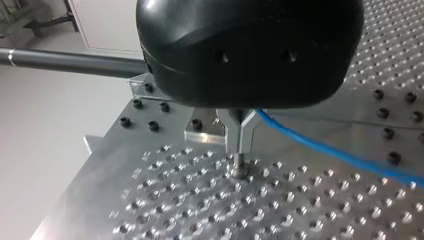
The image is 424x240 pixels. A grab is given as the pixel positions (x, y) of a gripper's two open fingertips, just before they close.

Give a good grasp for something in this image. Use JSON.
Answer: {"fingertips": [[315, 164], [330, 140]]}

